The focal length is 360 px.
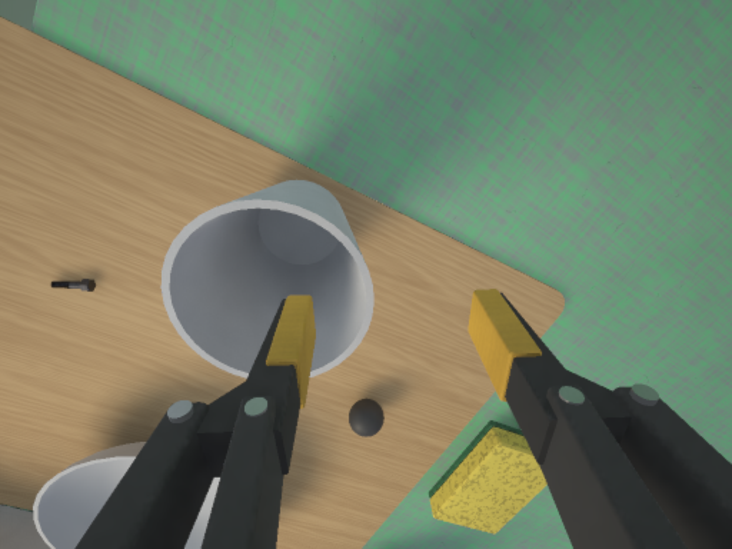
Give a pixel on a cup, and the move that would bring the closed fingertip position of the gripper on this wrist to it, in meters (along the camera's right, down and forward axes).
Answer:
(263, 268), offset (-0.069, -0.017, 0.092)

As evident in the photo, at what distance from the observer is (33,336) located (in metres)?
0.250

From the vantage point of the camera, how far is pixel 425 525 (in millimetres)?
373

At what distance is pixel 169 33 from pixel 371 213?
0.138 m

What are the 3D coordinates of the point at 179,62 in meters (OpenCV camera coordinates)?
(-0.096, -0.110, 0.184)

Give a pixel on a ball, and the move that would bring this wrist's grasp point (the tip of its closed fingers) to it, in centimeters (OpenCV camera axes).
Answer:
(366, 418), offset (-0.8, 9.4, 14.8)

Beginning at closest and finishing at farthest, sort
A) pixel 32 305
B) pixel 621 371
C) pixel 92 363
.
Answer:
1. pixel 32 305
2. pixel 92 363
3. pixel 621 371

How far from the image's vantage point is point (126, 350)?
258 mm

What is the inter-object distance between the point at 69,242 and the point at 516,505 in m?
0.407

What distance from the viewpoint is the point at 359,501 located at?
13.64 inches

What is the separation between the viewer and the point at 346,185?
0.215 meters

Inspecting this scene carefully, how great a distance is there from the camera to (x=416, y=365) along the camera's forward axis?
275mm

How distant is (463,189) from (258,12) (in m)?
0.144

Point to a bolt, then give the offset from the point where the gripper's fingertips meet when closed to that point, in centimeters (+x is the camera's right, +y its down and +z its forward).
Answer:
(82, 285), offset (-18.8, -0.6, 10.8)

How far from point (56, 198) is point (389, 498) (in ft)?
1.181

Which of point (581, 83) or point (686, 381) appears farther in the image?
point (686, 381)

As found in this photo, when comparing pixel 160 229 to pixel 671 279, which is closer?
pixel 160 229

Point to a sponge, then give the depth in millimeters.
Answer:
(488, 481), 305 millimeters

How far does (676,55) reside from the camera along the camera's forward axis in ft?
0.629

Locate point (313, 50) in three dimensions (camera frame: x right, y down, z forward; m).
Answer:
(-0.027, -0.116, 0.184)

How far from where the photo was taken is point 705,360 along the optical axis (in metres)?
0.288
